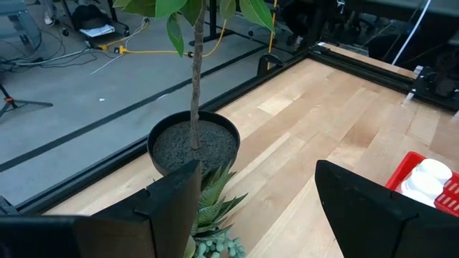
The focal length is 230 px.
(1) Q: how far are the fingertips from the small succulent @ (211, 236)? Answer in centimeters. Roughly is fine.
Solution: 16 centimetres
(2) How far above or below the gripper's pointing line is the red basket @ (447, 201) in the wrist camera image? Answer in centimeters. Roughly is fine.
Solution: 15 centimetres down
(3) How far do I need to slide sideways to line up with the dark pot @ (208, 117)? Answer in centimeters. Roughly is fine.
Solution: 5 centimetres to the left
(4) Work out how far the gripper fingertips are from the plant pot @ (171, 153). Answer in centimeters. Roughly is fine.
Solution: 22 centimetres
(5) How much more must the gripper move forward for its fingers to be level with the dark pot @ (208, 117)? Answer in centimeters. Roughly is fine.
Solution: 25 centimetres
(6) Horizontal alignment with the red basket @ (447, 201) requires moving which way, left or right?
Solution: Right
(7) From the tips of the fingers, how far forward along the approach axis is the red basket @ (447, 201)? Answer in centimeters. Roughly is fine.
Solution: 18 centimetres
